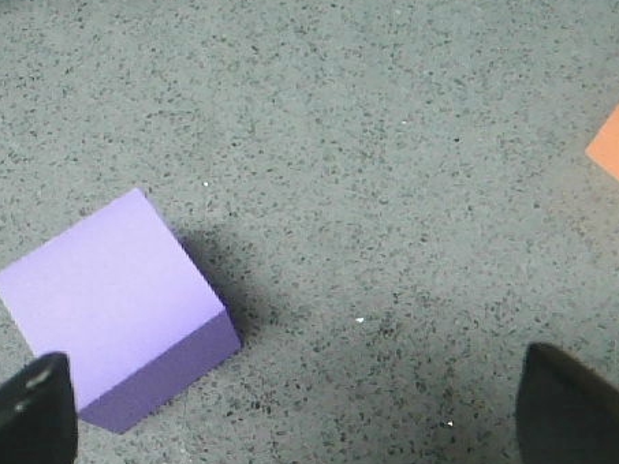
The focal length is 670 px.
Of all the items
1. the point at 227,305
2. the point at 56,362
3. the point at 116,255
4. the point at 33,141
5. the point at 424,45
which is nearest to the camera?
the point at 56,362

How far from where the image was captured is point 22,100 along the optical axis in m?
0.334

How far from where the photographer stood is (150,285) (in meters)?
0.237

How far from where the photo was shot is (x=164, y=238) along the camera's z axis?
244 millimetres

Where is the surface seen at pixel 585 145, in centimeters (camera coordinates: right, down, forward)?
(13.2, -4.2, 32.5)

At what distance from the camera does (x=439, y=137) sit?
32.7 centimetres

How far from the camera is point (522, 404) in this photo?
0.116m

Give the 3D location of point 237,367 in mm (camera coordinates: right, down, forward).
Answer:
(-31, 57, 285)

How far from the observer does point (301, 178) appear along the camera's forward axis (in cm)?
31.8

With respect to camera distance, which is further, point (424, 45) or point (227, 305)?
point (424, 45)

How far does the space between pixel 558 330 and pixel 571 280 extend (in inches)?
0.96

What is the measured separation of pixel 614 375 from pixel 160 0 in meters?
0.285

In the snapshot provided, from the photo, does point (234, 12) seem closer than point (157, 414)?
No

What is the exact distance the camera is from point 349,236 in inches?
12.10

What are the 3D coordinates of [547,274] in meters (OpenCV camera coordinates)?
(0.105, 0.019, 0.301)

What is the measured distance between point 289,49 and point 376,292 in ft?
0.448

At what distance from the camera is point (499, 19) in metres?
0.354

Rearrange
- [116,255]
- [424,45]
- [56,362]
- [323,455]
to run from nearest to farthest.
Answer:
[56,362] < [116,255] < [323,455] < [424,45]

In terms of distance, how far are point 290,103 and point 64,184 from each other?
115 mm

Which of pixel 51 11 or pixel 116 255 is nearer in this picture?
pixel 116 255

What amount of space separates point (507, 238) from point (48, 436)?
24.3 centimetres

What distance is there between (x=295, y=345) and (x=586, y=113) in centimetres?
18.2

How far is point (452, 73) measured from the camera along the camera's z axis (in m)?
0.341
